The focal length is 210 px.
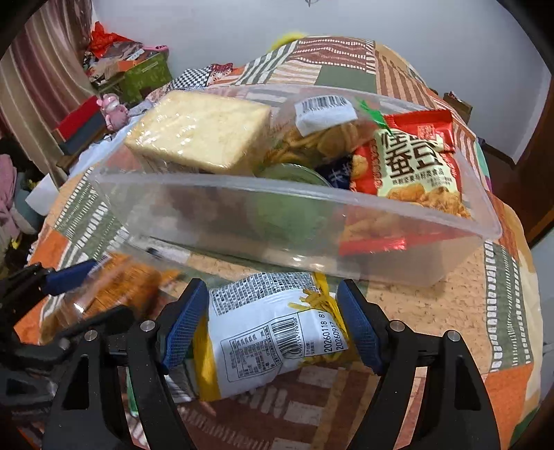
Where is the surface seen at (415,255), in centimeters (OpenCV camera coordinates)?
(7.5, 1.3, 9.3)

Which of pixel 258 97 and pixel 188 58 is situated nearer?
pixel 258 97

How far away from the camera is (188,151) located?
0.293ft

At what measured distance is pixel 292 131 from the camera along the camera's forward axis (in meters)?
0.120

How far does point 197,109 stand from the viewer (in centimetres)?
10.2

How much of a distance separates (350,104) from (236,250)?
117 millimetres

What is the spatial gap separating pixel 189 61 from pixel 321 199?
71.65 inches

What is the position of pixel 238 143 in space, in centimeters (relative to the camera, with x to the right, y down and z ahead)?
(-1.5, -4.0, 9.2)

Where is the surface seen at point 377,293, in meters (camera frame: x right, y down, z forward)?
(0.070, 0.042, 0.123)

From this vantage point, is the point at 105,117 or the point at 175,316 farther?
the point at 105,117

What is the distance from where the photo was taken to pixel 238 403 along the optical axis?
0.090 meters

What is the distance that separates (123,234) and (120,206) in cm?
5.7

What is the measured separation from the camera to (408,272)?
4.31 inches

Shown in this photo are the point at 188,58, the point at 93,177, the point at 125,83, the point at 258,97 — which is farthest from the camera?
the point at 188,58

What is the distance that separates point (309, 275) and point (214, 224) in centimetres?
6.3

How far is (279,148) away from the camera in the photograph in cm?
12.9

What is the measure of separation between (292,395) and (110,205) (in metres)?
0.182

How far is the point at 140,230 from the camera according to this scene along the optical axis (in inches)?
6.33

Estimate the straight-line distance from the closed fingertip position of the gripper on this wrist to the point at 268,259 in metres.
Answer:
0.020

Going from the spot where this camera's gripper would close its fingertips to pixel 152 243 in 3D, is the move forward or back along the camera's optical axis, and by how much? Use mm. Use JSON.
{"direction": "forward", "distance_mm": 32}

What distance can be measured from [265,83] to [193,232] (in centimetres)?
32.1

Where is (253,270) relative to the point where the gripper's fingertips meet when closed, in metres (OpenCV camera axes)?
(-0.012, -0.010, 0.010)

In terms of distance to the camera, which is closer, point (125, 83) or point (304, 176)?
point (304, 176)

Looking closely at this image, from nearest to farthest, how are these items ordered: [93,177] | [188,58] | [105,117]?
[93,177] < [105,117] < [188,58]

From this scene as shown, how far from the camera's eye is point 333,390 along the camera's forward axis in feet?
0.298

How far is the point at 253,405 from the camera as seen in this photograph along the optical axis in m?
0.089

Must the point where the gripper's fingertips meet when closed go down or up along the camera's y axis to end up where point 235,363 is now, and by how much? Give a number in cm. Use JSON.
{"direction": "down", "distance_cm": 2.8}
